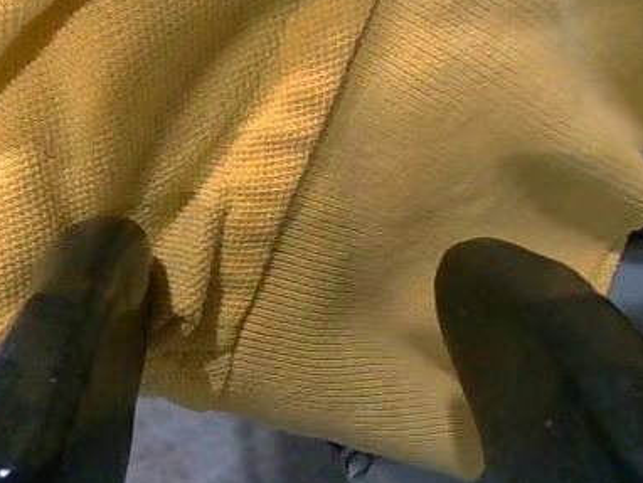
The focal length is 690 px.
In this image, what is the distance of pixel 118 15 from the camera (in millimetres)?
87

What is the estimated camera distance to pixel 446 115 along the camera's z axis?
10.7 centimetres

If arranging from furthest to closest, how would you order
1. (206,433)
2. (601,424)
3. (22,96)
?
(206,433) → (22,96) → (601,424)

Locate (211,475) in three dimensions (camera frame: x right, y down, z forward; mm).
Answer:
(-110, 231, 675)

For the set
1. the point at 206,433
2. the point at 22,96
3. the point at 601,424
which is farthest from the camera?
the point at 206,433

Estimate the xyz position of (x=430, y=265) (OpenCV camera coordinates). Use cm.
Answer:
(1.8, 0.4, 12.0)

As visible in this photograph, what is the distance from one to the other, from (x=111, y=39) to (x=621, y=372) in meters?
0.071

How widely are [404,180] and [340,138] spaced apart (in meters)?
0.014

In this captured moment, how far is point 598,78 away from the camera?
11.5cm

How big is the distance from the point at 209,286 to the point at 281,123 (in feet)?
0.091

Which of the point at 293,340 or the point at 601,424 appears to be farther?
the point at 293,340

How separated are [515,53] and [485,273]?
0.116 feet

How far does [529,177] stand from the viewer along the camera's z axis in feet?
0.389

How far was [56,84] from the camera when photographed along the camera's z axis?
0.089 m

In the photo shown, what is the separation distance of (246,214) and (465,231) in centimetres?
3.9

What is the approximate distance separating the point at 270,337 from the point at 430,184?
36mm

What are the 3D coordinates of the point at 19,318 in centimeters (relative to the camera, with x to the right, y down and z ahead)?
(-3.2, 0.8, 7.0)

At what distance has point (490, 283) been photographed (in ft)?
0.299

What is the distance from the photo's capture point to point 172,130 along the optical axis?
101 millimetres

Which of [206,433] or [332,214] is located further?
[206,433]

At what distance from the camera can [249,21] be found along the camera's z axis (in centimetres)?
9.6

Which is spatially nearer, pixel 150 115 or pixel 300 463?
pixel 150 115

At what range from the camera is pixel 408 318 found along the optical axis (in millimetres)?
120
